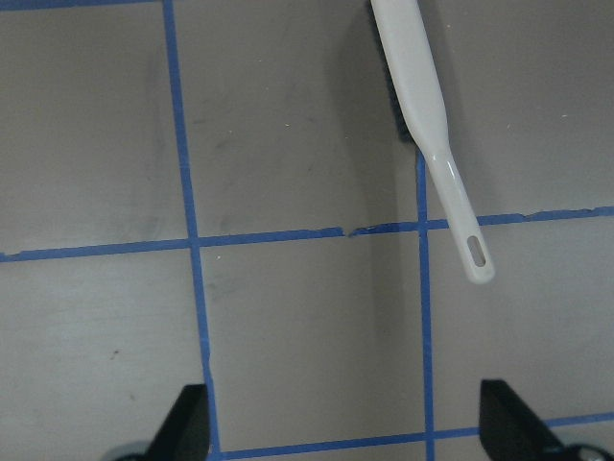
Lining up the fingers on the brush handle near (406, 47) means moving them 7 cm to the right and 20 cm up.
